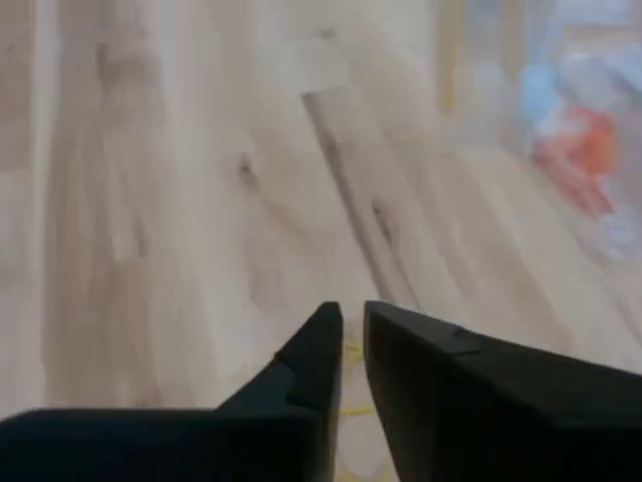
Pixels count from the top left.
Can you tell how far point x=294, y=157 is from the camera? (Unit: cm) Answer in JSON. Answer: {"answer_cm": 27.5}
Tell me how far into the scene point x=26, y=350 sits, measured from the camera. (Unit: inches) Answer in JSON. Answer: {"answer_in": 8.2}
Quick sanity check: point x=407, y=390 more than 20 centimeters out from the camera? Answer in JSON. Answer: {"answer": false}
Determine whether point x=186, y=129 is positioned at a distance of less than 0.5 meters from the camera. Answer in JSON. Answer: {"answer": true}
